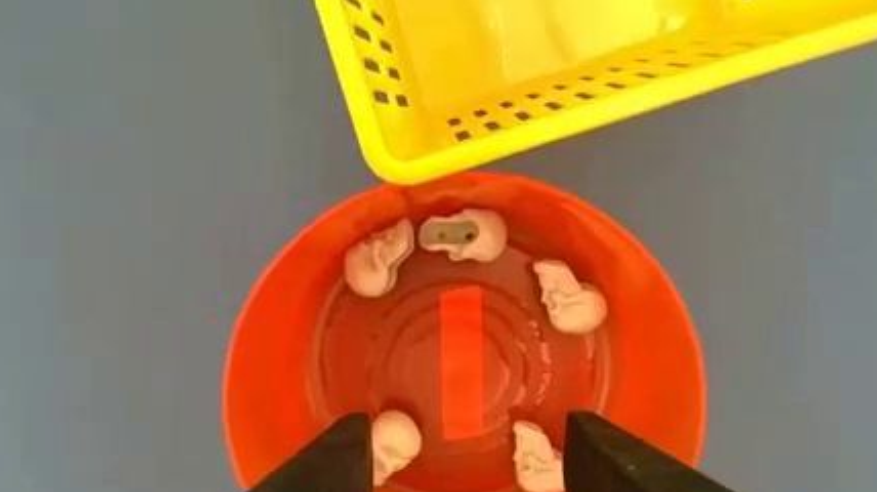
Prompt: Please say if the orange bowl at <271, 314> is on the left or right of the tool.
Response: The lateral correction needed for the orange bowl at <271, 314> is to the left.

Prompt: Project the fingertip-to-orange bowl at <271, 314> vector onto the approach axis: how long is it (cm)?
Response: Looking down the gripper's axis, the fingertips are behind the orange bowl at <271, 314> by 6.5 centimeters.

